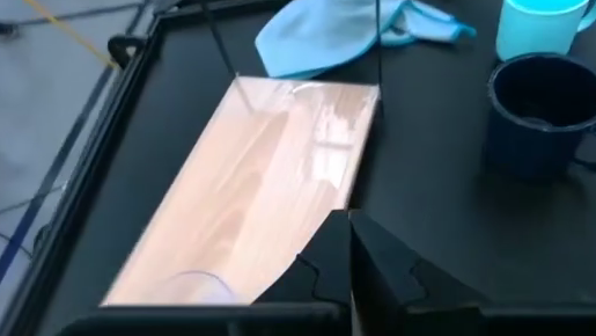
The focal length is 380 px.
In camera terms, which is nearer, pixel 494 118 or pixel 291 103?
pixel 494 118

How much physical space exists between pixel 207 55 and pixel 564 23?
526 millimetres

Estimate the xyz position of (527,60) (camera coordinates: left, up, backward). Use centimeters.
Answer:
(-22.8, 10.6, -35.9)

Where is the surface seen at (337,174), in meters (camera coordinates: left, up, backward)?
(-0.042, -0.007, -0.394)

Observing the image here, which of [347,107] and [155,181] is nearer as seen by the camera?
[347,107]

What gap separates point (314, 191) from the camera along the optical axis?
1.272 ft

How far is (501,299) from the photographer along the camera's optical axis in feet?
1.066

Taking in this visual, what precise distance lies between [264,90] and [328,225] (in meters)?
0.425

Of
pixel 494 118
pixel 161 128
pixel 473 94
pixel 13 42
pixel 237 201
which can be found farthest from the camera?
pixel 13 42

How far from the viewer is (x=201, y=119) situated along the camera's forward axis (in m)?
0.562

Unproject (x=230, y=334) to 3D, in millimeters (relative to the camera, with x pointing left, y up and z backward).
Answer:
(6, -16, -36)

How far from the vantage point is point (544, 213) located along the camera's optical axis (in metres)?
0.361

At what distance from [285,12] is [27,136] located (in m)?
2.254

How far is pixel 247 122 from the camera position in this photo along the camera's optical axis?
1.550ft

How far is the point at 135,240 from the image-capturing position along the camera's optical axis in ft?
1.482

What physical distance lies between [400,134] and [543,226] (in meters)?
0.182

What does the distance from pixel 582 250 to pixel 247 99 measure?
0.406m

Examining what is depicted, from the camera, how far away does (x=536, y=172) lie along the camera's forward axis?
0.359 meters

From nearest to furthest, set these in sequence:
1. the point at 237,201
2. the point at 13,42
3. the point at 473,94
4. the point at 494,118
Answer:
the point at 494,118, the point at 237,201, the point at 473,94, the point at 13,42

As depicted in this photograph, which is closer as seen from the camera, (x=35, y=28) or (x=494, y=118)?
(x=494, y=118)

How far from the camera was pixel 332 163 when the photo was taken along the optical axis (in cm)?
40.4

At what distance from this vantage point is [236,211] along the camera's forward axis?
1.297 ft

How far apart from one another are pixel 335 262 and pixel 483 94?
471 mm
